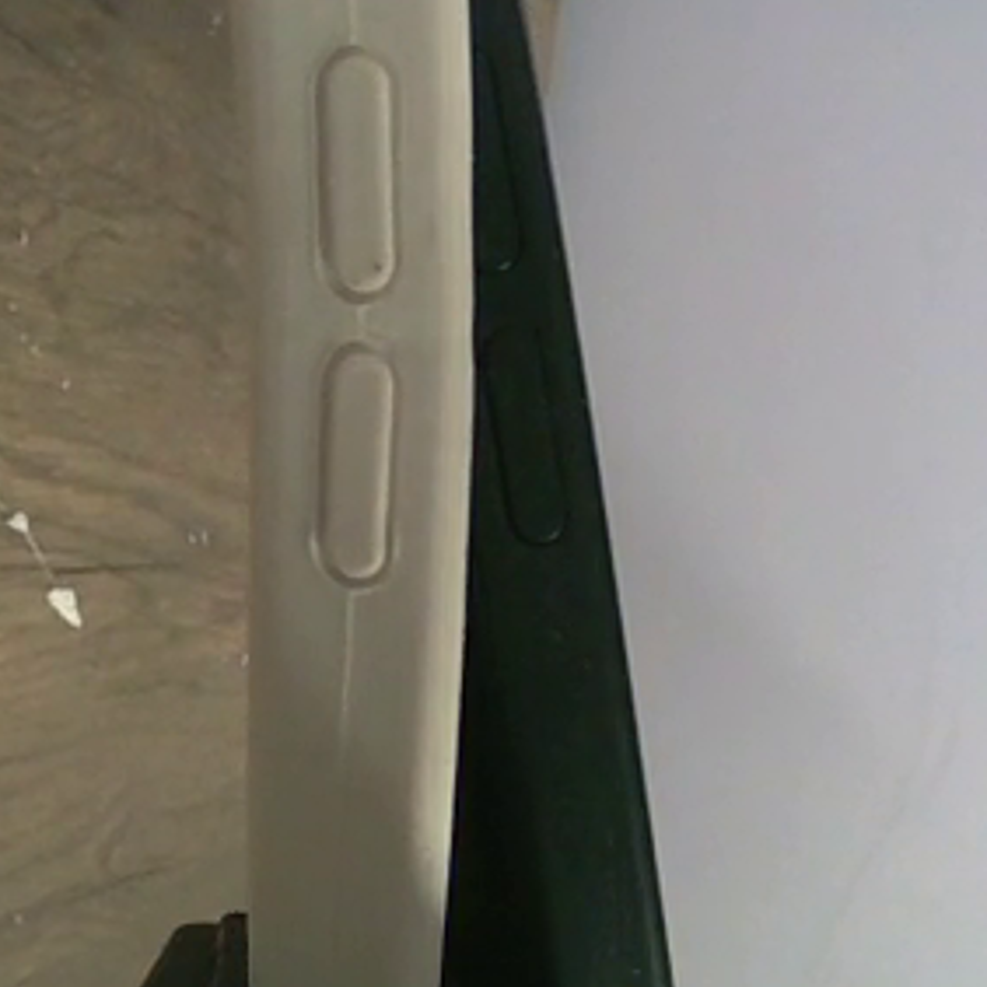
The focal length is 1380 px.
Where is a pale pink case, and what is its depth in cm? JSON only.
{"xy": [358, 278], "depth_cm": 6.8}
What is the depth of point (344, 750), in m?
0.071
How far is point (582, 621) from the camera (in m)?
0.082
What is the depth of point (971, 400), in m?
0.724
